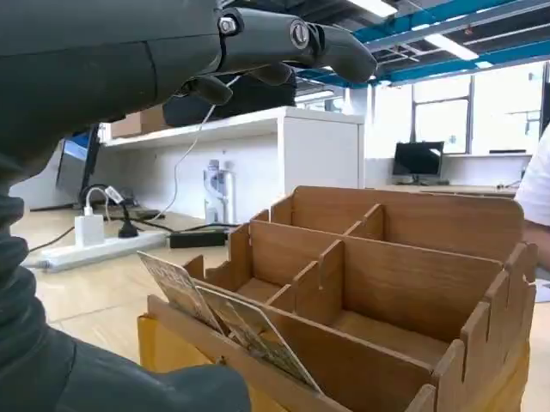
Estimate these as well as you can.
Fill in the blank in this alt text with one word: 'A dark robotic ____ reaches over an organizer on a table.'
Hand
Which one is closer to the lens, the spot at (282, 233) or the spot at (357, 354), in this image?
The spot at (357, 354)
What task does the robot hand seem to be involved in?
Sorting cards into a compartment box
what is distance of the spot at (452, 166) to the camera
2473 mm
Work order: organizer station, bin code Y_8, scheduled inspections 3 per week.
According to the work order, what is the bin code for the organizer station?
The bin code for the organizer station is Y_8.
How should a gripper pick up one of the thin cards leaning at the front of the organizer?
Pinch it gently by its edges
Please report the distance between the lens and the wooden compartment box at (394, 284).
216 mm
